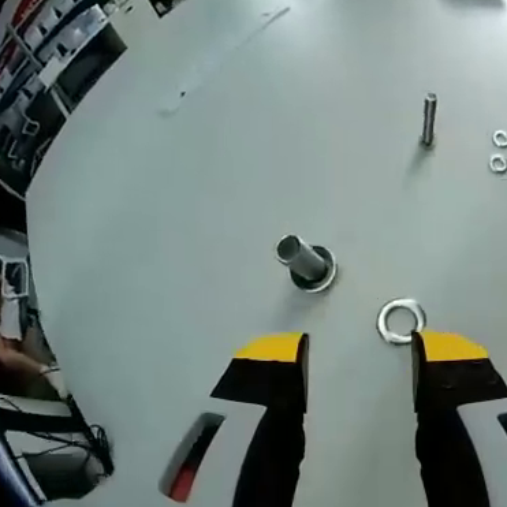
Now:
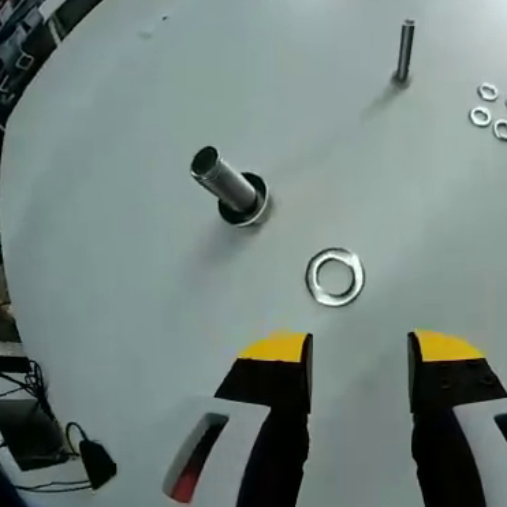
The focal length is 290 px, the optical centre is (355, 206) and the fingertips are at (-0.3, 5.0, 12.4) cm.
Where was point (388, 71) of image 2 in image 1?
[414, 138]
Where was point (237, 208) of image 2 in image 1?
[309, 277]
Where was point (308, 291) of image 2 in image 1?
[378, 335]
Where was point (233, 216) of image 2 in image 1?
[305, 284]
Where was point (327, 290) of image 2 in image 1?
[395, 332]
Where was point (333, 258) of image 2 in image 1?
[398, 306]
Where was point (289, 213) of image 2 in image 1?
[355, 275]
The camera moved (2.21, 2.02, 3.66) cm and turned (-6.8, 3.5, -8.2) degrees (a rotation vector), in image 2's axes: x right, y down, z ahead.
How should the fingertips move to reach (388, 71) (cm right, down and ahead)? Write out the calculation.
In image 1: (414, 138)
Lens distortion: too large to triangulate
Depth by eye ≈ 21.7 cm
Right of the camera ≈ 2.7 cm
Down from the camera ≈ -10.9 cm
Offset = (right, down, depth) - fingertips = (2.7, -10.9, 21.7) - (-0.3, 5.0, 12.4) = (3.0, -15.9, 9.3) cm
Between the fingers? no
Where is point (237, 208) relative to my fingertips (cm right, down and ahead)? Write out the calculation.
In image 1: (309, 277)
Lens distortion: too large to triangulate
Depth by eye ≈ 15.9 cm
Right of the camera ≈ -6.9 cm
Down from the camera ≈ 0.1 cm
Offset = (right, down, depth) - fingertips = (-6.9, 0.1, 15.9) - (-0.3, 5.0, 12.4) = (-6.6, -4.9, 3.5) cm
Between the fingers? no
